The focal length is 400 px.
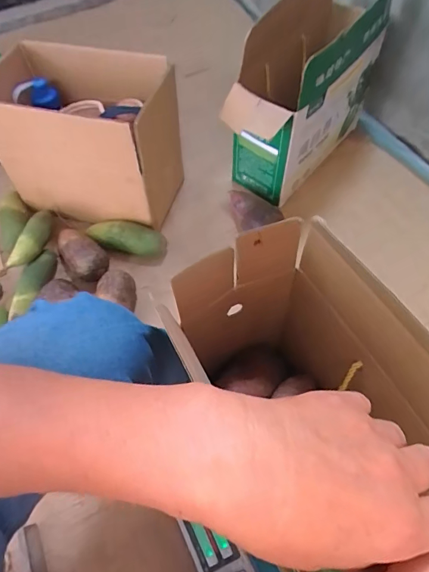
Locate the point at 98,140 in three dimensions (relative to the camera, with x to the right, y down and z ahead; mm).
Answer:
(-194, -241, 667)

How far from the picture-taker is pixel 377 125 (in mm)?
1068

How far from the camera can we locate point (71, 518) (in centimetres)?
62.5

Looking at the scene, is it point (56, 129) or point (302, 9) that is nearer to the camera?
point (56, 129)

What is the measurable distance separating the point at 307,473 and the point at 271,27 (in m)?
0.82

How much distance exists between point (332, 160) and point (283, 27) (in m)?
0.34

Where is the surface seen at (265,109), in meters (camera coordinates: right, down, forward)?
(0.092, -0.320, 0.733)

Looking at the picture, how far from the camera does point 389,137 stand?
3.451 ft

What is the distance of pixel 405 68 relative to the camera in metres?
0.96

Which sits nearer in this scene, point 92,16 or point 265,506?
point 265,506

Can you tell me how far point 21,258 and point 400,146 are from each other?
3.054ft

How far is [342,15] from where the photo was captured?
93.3cm

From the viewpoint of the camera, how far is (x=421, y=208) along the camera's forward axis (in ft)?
3.04

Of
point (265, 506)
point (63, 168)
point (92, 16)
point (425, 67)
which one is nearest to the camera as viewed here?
point (265, 506)

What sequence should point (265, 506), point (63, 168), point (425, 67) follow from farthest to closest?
1. point (425, 67)
2. point (63, 168)
3. point (265, 506)

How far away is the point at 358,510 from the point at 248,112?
735 mm

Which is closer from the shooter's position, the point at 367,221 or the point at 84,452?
the point at 84,452

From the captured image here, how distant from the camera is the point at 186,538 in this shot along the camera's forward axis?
59.5 centimetres

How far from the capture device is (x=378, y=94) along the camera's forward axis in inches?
41.06

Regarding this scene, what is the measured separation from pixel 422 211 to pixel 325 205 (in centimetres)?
21.4

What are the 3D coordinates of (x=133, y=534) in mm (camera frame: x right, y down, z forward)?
(-122, 372, 602)

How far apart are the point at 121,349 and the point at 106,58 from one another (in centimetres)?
74.1

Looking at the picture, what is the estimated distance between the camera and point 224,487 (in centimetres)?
15.2
